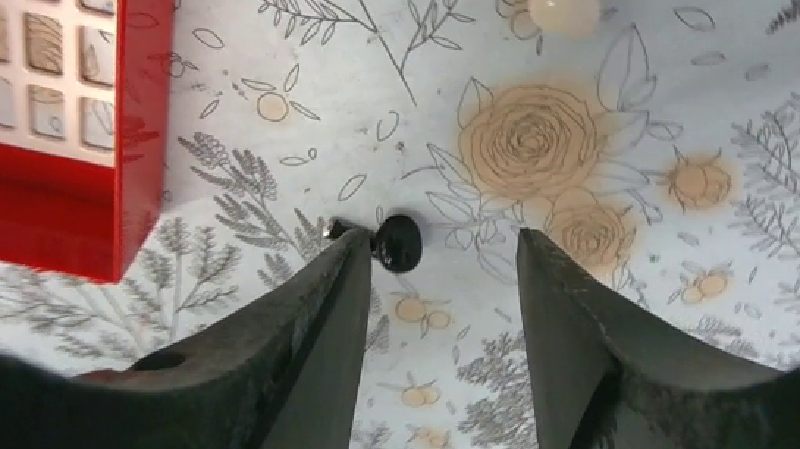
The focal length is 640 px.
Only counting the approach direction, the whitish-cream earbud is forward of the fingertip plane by 5 cm.
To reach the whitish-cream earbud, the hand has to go right.
